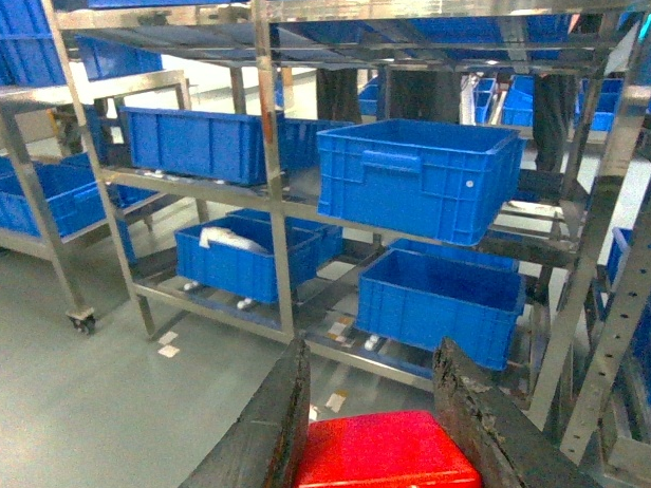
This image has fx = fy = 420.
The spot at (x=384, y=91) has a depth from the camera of 1524 mm.
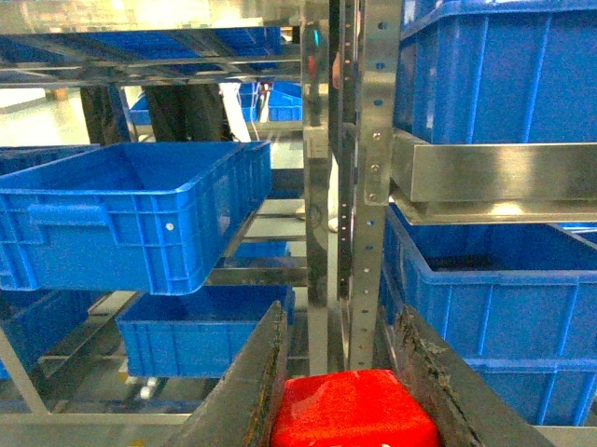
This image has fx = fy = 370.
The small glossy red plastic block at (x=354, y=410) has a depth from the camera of 75 mm.
